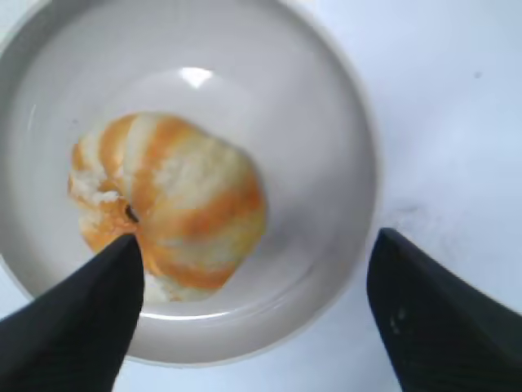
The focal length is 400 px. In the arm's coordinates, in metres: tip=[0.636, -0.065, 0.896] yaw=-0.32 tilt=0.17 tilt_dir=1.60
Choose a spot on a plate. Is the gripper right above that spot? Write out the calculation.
Plate: at (335, 123)
Spot straight below the gripper: (266, 177)
Error right in the picture ≈ 0.036 m
Error up in the picture ≈ 0.030 m
Picture right, in the arm's axes = (cos(yaw), sin(yaw)) = (cos(-0.32), sin(-0.32)) = (0.949, -0.315)
Picture up, in the arm's axes = (-sin(yaw), cos(yaw)) = (0.315, 0.949)
Move = error right · picture right + error up · picture up = 0.036 · (0.949, -0.315) + 0.030 · (0.315, 0.949) = (0.044, 0.017) m
Goal = tip + move = (0.636, -0.065) + (0.044, 0.017) = (0.680, -0.048) m
Distance to move = √(0.044² + 0.017²) = 0.047 m
Lined up (within 0.02 m)? 0.047 ≥ 0.02, so no
